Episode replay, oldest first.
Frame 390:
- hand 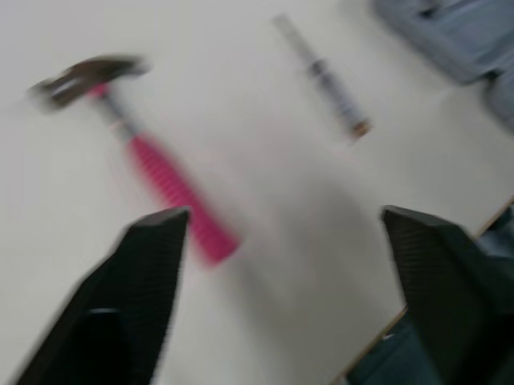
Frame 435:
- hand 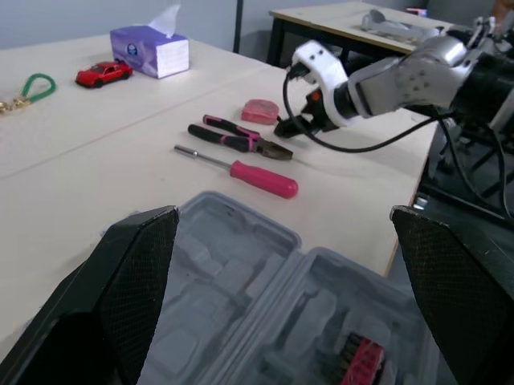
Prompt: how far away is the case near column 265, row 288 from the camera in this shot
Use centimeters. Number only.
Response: 25.8

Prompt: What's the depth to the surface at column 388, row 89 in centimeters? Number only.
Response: 36.6

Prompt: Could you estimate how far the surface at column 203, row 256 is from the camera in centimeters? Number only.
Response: 27.7

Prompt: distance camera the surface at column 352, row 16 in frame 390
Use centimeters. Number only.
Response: 27.3

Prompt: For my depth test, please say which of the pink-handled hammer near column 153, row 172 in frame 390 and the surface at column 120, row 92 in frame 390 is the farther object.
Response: surface at column 120, row 92 in frame 390

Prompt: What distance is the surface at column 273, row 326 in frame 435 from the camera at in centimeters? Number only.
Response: 23.5

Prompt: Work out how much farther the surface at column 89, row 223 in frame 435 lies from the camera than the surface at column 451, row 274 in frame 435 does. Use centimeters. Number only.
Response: 23.5

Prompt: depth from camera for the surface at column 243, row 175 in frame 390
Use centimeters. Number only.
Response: 22.0

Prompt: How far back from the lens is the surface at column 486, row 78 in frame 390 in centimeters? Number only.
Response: 24.7

